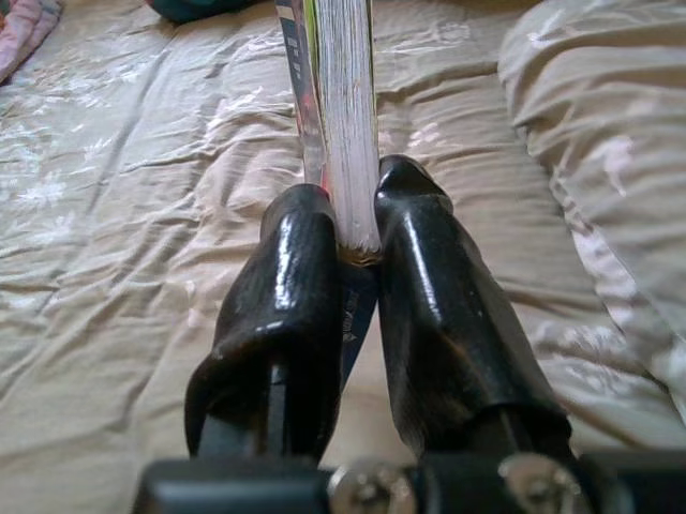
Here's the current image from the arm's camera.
### dist pixel (422,41) to pixel (10,146)? Use millimetres.
733 mm

### Need to know the nearer one: pixel (422,41) or pixel (360,122).
pixel (360,122)

### how far away is pixel (177,198) from the camera in this shot
Use millimetres.
567 mm

